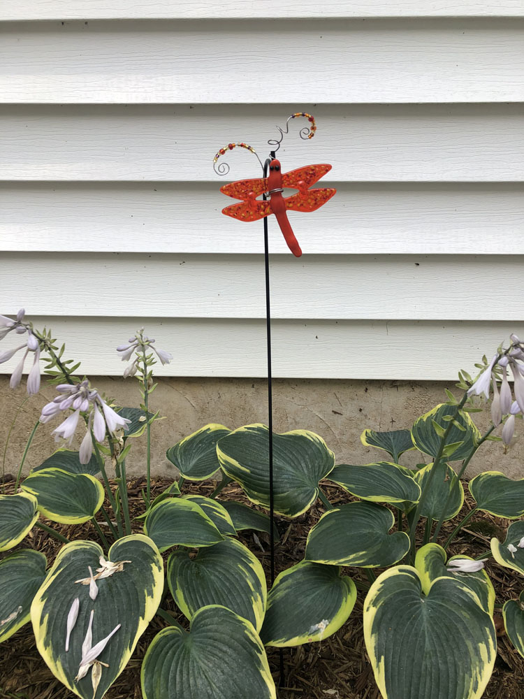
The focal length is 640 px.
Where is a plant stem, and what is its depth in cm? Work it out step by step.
Position in the image: (432, 476)
Edge pixels: (411, 558), (465, 392)
Size in the image = sqrt((465 - 411)^2 + (558 - 392)^2) = 175 px
Physical size: about 24.0 cm
Distance = focal length * physical size / size in the image = 640 * 24.0 / 175 = 87.8 cm
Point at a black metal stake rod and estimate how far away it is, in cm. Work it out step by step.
Position in the image: (270, 408)
Edge pixels: (266, 161), (279, 685)
Size in the image = sqrt((279 - 266)^2 + (685 - 161)^2) = 524 px
Physical size: about 68.7 cm
Distance = focal length * physical size / size in the image = 640 * 68.7 / 524 = 83.9 cm
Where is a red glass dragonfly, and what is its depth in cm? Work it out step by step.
Position in the image: (277, 198)
Edge pixels: (223, 210), (336, 190)
Size in the image = sqrt((336 - 223)^2 + (210 - 190)^2) = 115 px
Physical size: about 14.6 cm
Distance = focal length * physical size / size in the image = 640 * 14.6 / 115 = 81.3 cm
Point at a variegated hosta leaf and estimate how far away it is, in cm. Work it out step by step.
Position in the image: (288, 466)
Edge pixels: (216, 448), (323, 477)
Size in the image = sqrt((323 - 216)^2 + (477 - 448)^2) = 111 px
Physical size: about 17.2 cm
Distance = focal length * physical size / size in the image = 640 * 17.2 / 111 = 99.2 cm
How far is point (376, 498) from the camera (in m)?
0.920
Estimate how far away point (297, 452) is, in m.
1.031
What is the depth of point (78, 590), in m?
0.802
